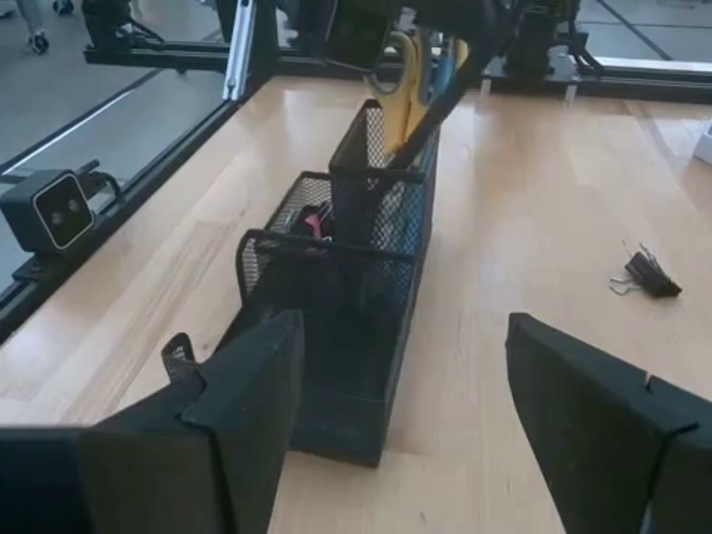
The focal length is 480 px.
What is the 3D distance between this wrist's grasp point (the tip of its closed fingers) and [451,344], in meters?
0.180

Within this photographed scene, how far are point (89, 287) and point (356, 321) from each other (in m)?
0.182

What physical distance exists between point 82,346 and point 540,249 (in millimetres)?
311

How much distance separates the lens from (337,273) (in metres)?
0.278

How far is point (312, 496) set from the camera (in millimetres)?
213

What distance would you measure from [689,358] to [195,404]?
0.298 m

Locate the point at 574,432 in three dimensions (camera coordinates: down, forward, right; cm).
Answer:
(2.7, 7.8, 3.6)

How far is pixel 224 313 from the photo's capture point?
304mm

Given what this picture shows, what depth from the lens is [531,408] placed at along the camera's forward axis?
0.093 m

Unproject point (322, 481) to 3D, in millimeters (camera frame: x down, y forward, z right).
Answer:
(97, 218, -15)

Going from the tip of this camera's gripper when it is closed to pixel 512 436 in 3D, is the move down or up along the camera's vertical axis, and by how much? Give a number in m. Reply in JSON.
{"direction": "down", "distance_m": 0.064}

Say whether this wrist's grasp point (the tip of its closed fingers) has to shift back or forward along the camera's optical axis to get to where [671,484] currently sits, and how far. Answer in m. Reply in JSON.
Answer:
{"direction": "back", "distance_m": 0.052}

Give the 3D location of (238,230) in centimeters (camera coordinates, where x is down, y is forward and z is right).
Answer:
(-2.8, 37.5, -9.1)

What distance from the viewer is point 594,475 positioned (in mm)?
73

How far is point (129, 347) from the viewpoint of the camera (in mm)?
282

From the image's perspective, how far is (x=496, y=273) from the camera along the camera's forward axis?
1.093ft

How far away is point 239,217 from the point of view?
39.0 cm

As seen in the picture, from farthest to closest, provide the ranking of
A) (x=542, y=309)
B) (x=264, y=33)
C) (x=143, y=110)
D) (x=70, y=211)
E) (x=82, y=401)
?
(x=143, y=110) > (x=264, y=33) > (x=70, y=211) > (x=542, y=309) > (x=82, y=401)

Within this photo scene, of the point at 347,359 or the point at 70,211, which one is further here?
the point at 70,211

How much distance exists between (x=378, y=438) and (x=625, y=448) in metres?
0.153

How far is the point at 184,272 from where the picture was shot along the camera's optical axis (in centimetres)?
33.6

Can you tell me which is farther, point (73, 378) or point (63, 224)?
point (63, 224)

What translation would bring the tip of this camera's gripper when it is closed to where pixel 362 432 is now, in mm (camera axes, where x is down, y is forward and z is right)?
(51, 96, -9)

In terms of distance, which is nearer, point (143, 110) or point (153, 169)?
point (153, 169)

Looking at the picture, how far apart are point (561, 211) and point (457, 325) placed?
6.64 inches

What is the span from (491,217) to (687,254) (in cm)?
14.3

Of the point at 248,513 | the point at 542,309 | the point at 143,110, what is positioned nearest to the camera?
the point at 248,513
